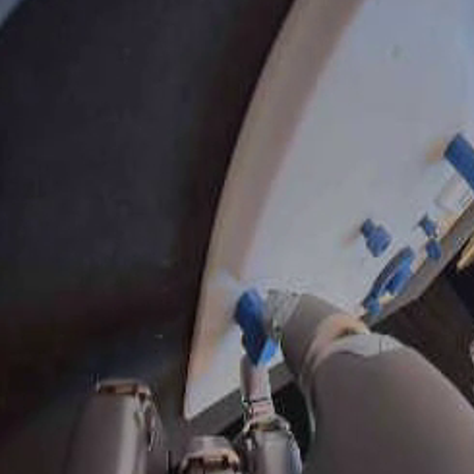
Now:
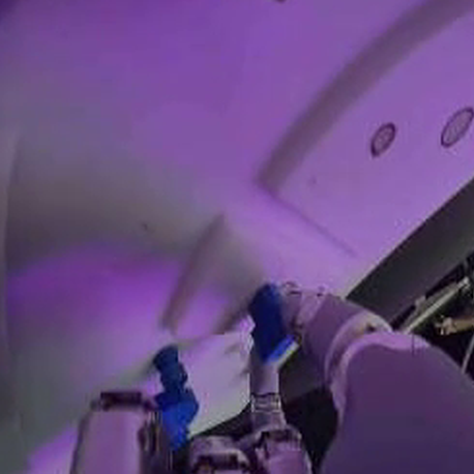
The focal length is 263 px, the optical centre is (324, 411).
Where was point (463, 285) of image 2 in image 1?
out of view
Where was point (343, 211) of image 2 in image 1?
out of view
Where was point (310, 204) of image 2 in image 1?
out of view
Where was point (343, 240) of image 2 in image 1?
out of view
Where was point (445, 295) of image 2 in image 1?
out of view
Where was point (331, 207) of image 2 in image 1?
out of view
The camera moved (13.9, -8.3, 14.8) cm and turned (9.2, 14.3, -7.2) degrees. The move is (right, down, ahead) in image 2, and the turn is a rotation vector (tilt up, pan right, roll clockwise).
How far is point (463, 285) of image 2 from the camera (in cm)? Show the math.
Match in image 1: out of view, so can't triangulate
Estimated depth ≈ 123.7 cm
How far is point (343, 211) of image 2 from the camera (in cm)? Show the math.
Match in image 1: out of view, so can't triangulate
Estimated depth ≈ 11.0 cm
